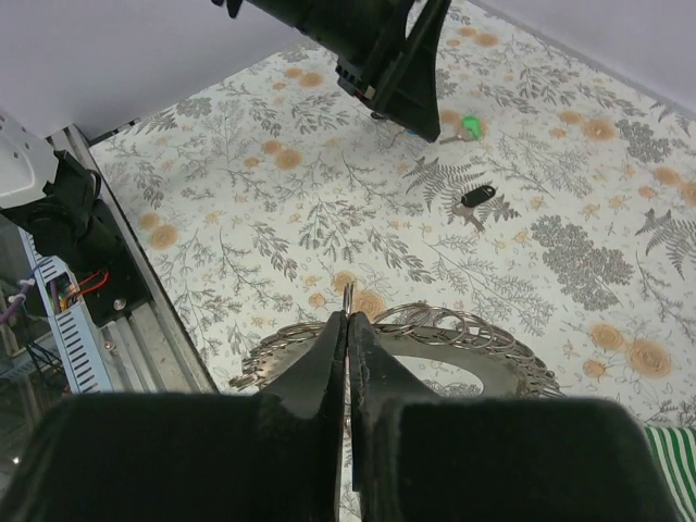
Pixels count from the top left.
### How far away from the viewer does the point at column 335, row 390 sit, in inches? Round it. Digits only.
3

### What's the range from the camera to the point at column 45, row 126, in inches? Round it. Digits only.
27

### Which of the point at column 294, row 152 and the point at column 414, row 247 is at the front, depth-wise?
point at column 414, row 247

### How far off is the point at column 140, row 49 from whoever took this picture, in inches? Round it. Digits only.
27

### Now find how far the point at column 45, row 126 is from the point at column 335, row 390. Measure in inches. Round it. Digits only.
32

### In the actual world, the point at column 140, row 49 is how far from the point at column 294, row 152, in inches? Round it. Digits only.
13

